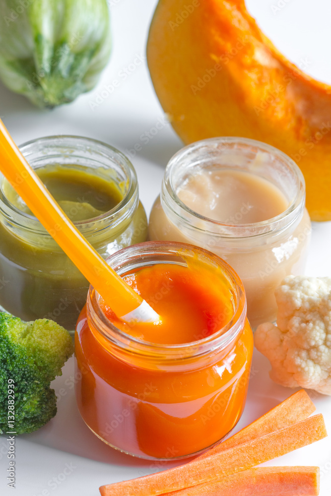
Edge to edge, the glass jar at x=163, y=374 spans 61mm.
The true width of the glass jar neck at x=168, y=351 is 54mm.
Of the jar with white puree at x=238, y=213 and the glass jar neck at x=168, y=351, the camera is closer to the glass jar neck.
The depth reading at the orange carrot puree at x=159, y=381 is 310mm.
